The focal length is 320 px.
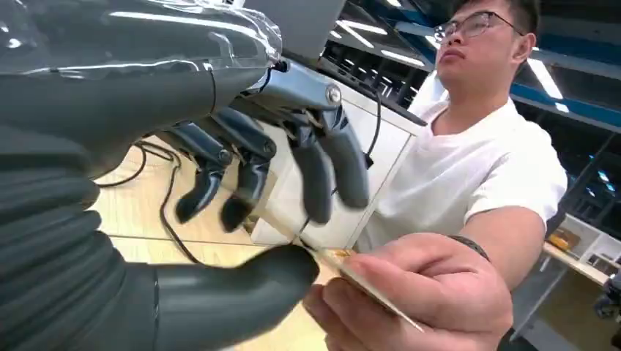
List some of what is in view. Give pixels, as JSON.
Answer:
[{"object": "card", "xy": [362, 285]}]

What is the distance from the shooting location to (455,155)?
645mm

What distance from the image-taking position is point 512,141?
59.6 cm

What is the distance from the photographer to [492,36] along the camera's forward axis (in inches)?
23.20
